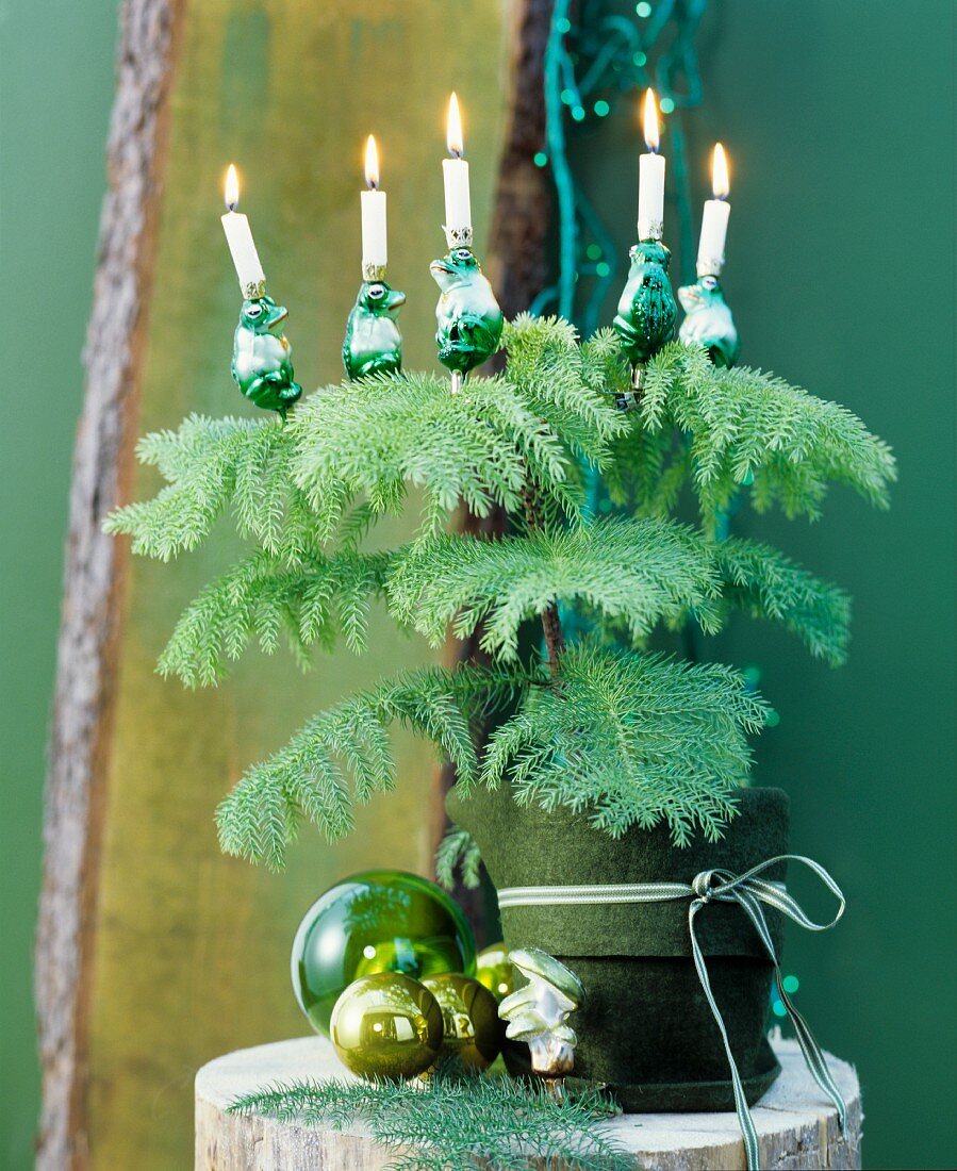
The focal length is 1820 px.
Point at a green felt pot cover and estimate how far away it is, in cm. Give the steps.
Position in the image: (644, 945)
Edges: (506, 788), (757, 1098)
Size in the image = √((757 - 506)² + (1098 - 788)²) = 399 px
Real size ≈ 21.5 cm
Depth = focal length × real size / size in the image = 1820 × 21.5 / 399 = 98.1 cm
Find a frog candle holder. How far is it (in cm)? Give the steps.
Position in the image: (373, 292)
Edges: (373, 137), (373, 374)
Size in the image = 374 - 137 = 237 px
Real size ≈ 12.9 cm
Depth = focal length × real size / size in the image = 1820 × 12.9 / 237 = 99.1 cm
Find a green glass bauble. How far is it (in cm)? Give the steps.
Position in the image: (376, 938)
Edges: (292, 967), (460, 910)
Size in the image = √((460 - 292)² + (967 - 910)²) = 177 px
Real size ≈ 10.6 cm
Depth = focal length × real size / size in the image = 1820 × 10.6 / 177 = 109.0 cm
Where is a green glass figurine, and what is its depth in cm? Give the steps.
Position in the image: (544, 1015)
Edges: (534, 947), (557, 1098)
Size in the image = √((557 - 534)² + (1098 - 947)²) = 153 px
Real size ≈ 8.0 cm
Depth = focal length × real size / size in the image = 1820 × 8.0 / 153 = 95.2 cm
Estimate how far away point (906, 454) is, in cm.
135.0
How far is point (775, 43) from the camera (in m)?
1.402
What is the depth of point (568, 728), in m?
0.963
